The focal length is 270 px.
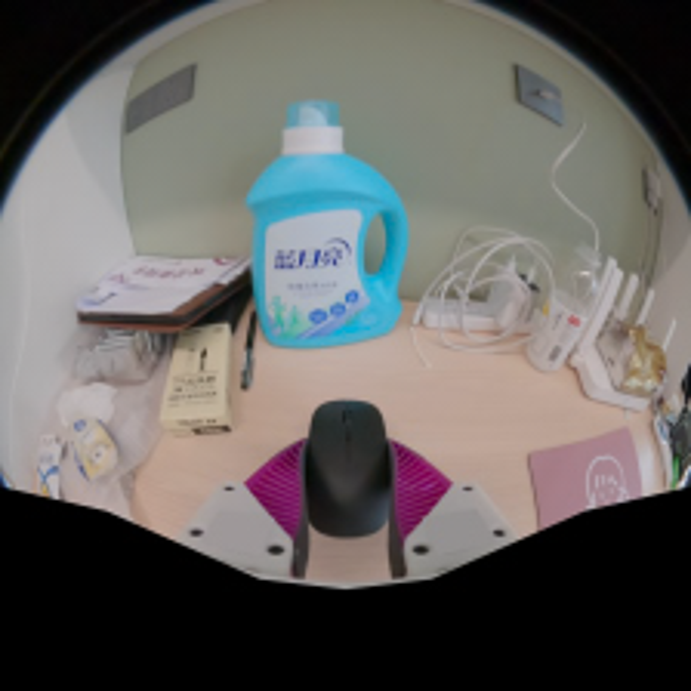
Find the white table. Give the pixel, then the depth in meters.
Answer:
[402, 387], 0.290 meters

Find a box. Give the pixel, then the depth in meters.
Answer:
[205, 380], 0.246 meters

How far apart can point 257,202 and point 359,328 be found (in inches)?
7.27

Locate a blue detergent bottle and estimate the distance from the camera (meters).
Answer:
(325,242), 0.246 meters

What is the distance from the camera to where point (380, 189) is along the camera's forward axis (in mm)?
232

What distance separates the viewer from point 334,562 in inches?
6.04

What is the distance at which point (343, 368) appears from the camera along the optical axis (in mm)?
310

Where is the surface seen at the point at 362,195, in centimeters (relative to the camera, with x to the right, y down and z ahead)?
(1.5, -13.8, 22.4)

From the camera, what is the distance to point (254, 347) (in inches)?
13.09

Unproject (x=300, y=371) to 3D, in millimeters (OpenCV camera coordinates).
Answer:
(-51, 31, 305)

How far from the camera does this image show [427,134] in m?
0.251

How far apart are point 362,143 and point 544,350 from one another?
0.357 meters

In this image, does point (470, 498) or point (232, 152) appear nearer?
point (470, 498)

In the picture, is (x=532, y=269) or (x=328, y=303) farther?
(x=532, y=269)

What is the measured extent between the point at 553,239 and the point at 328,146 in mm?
363

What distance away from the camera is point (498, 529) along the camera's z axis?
63mm

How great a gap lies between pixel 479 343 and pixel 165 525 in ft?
1.408

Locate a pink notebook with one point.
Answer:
(587, 476)

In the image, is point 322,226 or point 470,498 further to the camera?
point 322,226

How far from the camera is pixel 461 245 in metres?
0.348

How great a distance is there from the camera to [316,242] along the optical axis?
0.800ft

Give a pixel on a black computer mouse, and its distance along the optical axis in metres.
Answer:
(347, 464), 0.125 metres
